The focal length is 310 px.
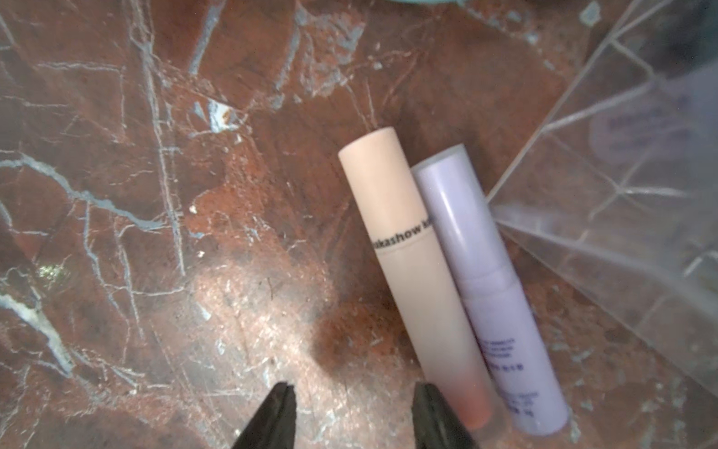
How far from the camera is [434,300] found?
0.296ft

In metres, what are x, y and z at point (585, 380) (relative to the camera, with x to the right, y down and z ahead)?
(0.074, 0.048, 0.104)

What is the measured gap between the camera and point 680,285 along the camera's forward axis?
96 millimetres

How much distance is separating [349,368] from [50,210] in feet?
0.42

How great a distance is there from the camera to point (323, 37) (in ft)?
0.33

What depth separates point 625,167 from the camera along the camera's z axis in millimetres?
94

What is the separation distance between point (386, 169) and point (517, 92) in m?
0.05

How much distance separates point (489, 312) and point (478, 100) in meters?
0.06

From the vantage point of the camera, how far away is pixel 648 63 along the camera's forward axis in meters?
0.09

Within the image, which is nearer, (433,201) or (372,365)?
(433,201)

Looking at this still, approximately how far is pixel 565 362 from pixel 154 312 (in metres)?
0.15

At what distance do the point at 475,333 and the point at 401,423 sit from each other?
4.4 cm

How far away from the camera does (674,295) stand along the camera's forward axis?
0.10 meters

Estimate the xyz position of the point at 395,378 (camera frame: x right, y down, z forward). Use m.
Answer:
(0.013, 0.051, 0.110)

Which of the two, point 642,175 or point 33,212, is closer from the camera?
point 642,175

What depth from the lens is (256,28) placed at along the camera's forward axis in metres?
0.10

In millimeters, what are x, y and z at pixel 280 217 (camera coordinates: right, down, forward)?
(-28, -2, 108)

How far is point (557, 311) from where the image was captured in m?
0.10

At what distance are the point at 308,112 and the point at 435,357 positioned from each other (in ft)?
0.27

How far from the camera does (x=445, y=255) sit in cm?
9.2
